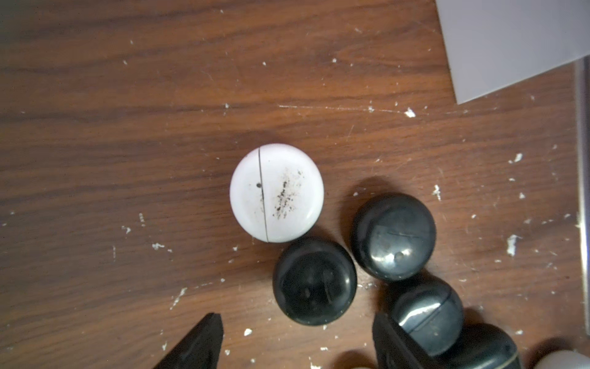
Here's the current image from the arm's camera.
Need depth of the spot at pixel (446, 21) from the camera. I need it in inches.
around 4.6 inches

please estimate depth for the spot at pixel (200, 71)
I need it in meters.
around 0.111 meters

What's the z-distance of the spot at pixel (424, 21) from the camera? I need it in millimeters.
around 118 millimeters

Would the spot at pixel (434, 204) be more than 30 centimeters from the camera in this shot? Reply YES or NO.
NO

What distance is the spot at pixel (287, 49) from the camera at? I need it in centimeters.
around 11.4 centimeters

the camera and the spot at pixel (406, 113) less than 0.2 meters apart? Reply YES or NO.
YES

